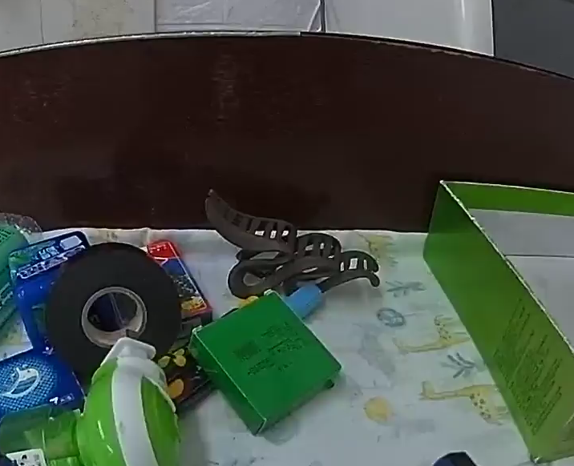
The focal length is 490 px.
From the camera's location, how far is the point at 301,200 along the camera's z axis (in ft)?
1.160

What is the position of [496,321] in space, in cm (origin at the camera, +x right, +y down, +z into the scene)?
(12.8, 4.9, 27.7)

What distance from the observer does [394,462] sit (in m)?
0.220

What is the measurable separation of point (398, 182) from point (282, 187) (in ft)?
0.282

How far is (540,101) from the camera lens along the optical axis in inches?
13.44

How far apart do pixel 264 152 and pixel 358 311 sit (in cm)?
12.3

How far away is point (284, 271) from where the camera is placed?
1.024 ft

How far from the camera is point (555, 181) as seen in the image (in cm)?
37.9

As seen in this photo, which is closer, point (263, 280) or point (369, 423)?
point (369, 423)

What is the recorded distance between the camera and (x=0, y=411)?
0.658ft

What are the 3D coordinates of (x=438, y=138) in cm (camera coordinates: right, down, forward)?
(11.1, -7.2, 34.6)

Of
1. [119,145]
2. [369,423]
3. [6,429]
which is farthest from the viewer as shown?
[119,145]

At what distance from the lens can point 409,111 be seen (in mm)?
333

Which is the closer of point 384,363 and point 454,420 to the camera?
point 454,420

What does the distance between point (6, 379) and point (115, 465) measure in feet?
0.341

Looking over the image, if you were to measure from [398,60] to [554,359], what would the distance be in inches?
8.23

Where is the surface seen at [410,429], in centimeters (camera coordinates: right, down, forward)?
(6.8, 10.1, 23.9)

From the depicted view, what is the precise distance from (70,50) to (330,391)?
10.15 inches

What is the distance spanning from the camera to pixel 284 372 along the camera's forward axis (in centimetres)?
23.7

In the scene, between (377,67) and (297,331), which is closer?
(297,331)

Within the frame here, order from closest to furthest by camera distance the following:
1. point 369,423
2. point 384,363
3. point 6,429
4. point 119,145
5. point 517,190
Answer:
point 6,429 → point 369,423 → point 384,363 → point 119,145 → point 517,190

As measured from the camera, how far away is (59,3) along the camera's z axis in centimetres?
67.0

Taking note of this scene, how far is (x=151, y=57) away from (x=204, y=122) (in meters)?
0.056
